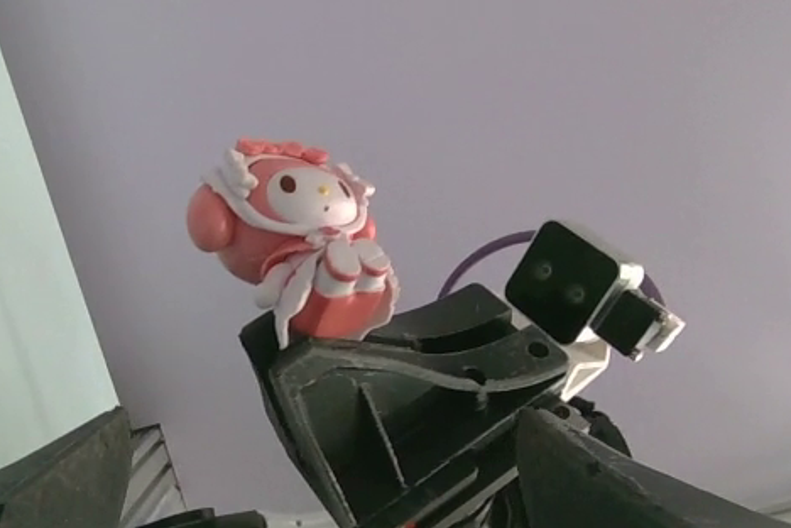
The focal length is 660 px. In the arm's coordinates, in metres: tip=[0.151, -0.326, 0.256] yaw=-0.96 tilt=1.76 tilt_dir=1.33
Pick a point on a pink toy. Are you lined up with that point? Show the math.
Pink toy: pixel (283, 219)
Where the gripper would land if lowered straight down: left of the picture
Error right in the picture ≈ -0.048 m (as if seen from straight overhead; perspective puts the point's pixel right of the landing spot)
Error up in the picture ≈ 0.029 m
Picture right, in the arm's axes = (cos(yaw), sin(yaw)) = (cos(-0.96), sin(-0.96)) = (0.574, -0.819)
Picture up, in the arm's axes = (-sin(yaw), cos(yaw)) = (0.819, 0.574)
Move = error right × picture right + error up × picture up = -0.048 × (0.574, -0.819) + 0.029 × (0.819, 0.574) = (-0.004, 0.056) m
Goal = tip + move = (0.151, -0.326) + (-0.004, 0.056) = (0.147, -0.270) m
Distance to move = √((-0.004)² + 0.056²) = 0.056 m
Lined up (within 0.02 m)? 0.056 ≥ 0.02, so no
